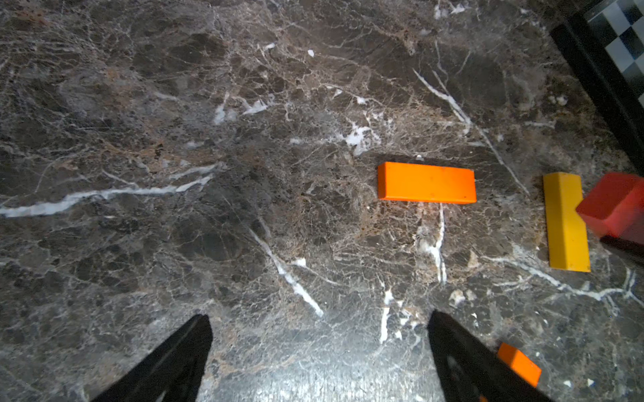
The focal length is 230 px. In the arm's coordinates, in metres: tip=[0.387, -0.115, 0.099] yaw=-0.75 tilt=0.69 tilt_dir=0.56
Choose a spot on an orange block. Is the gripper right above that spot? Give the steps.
Orange block: pixel (408, 182)
Going straight down, the gripper lands at: (294, 286)
Offset right in the image ~ 0.093 m
Offset up in the image ~ 0.078 m
Image right, in the arm's axes = (cos(yaw), sin(yaw)) = (cos(-0.75), sin(-0.75)) = (0.732, -0.682)
Image up, in the arm's axes = (-sin(yaw), cos(yaw)) = (0.682, 0.732)
Move = offset right * image right + offset up * image up = 0.093 * (0.732, -0.682) + 0.078 * (0.682, 0.732) = (0.121, -0.006) m
Target = tip + move = (0.387, -0.115) + (0.121, -0.006) = (0.508, -0.121) m
Distance to move = sqrt(0.121**2 + (-0.006)**2) = 0.121 m
Lined up (within 0.02 m)? 0.121 >= 0.02, so no
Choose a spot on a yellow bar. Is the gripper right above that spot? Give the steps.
Yellow bar: pixel (562, 185)
Going straight down, the gripper lands at: (294, 286)
Offset right in the image ~ 0.264 m
Offset up in the image ~ 0.083 m
Image right, in the arm's axes = (cos(yaw), sin(yaw)) = (cos(-0.75), sin(-0.75)) = (0.732, -0.682)
Image up, in the arm's axes = (-sin(yaw), cos(yaw)) = (0.682, 0.732)
Move = offset right * image right + offset up * image up = 0.264 * (0.732, -0.682) + 0.083 * (0.682, 0.732) = (0.250, -0.119) m
Target = tip + move = (0.387, -0.115) + (0.250, -0.119) = (0.637, -0.234) m
Distance to move = sqrt(0.250**2 + (-0.119)**2) = 0.277 m
Lined up (within 0.02 m)? 0.277 >= 0.02, so no
